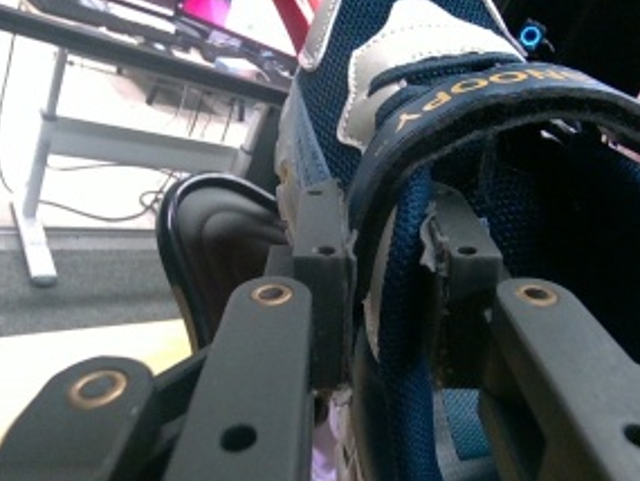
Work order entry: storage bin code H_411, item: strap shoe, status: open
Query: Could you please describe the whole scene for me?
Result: In the foreground, two dark grey gripper fingers close around the edge of a navy mesh shoe with light grey panels and a strap with yellowish lettering. Behind it are a shiny black curved object and a desk with a pale metal leg. Some cables hang near the desk, and part of a lit screen is visible at the top.
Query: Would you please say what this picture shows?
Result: A dark gripper is holding part of a navy blue and pale grey shoe with a strap, with a desk in the background.
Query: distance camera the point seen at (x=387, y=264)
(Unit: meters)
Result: Approximately 0.094 m
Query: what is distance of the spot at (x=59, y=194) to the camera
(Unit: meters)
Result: Approximately 1.937 m
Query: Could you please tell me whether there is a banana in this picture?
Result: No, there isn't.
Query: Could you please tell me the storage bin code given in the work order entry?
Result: H_411
